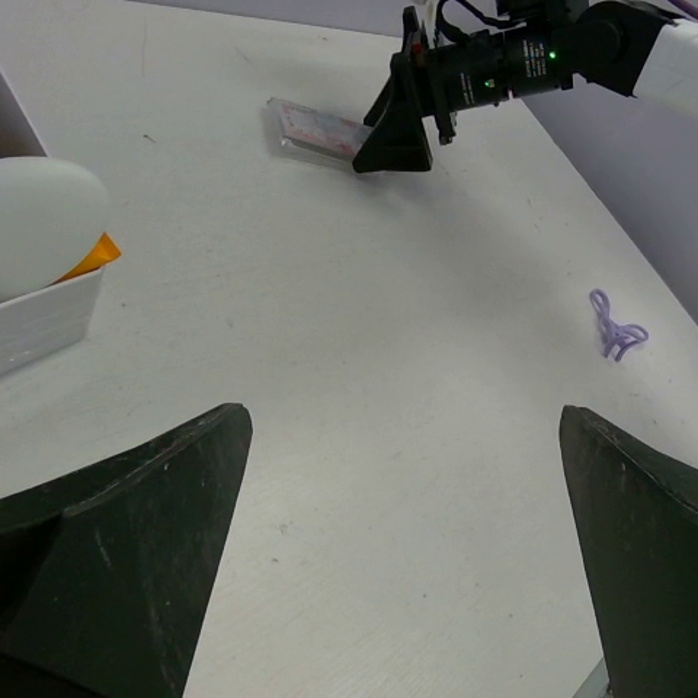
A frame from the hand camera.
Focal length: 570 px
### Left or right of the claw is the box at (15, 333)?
left

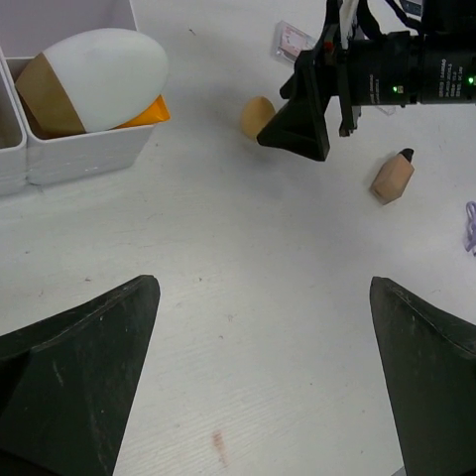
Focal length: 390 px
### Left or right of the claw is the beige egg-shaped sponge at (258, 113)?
left

